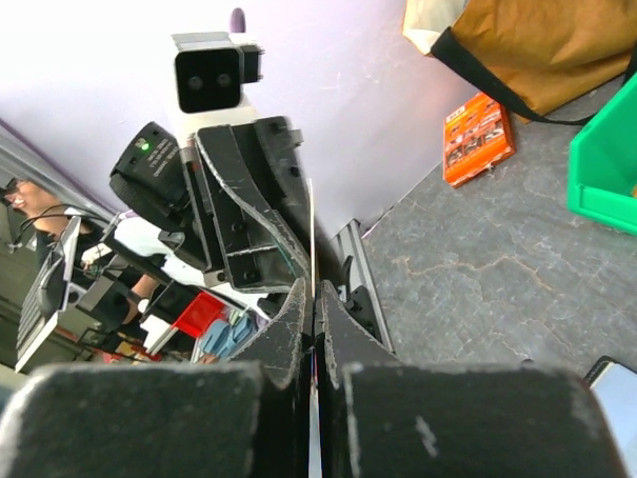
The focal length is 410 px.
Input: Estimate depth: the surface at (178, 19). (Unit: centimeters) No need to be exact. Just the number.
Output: 62
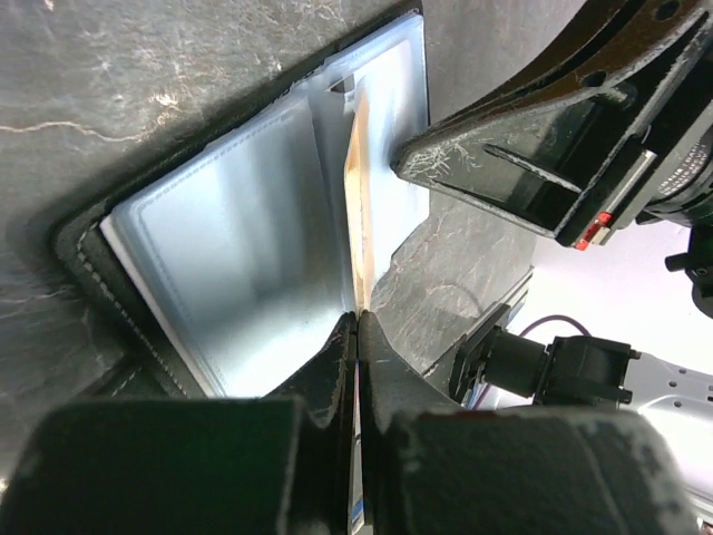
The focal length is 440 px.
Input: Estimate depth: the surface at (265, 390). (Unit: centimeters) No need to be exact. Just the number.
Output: 15
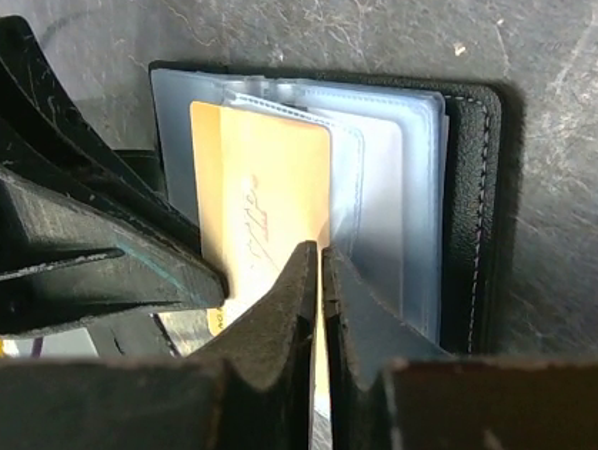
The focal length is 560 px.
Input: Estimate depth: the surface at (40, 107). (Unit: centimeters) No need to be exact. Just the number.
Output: 19
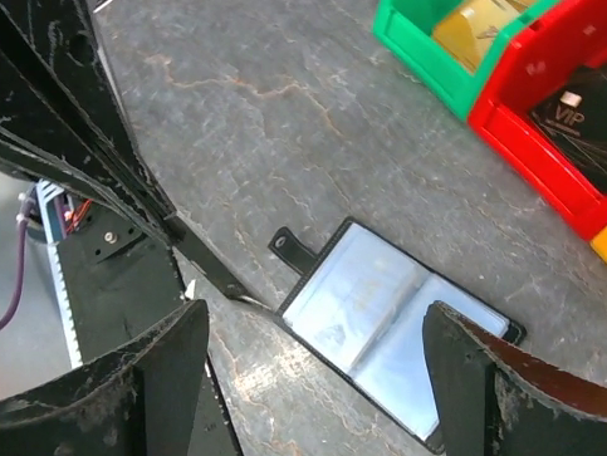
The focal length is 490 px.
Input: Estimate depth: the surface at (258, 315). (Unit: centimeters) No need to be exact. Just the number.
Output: 40
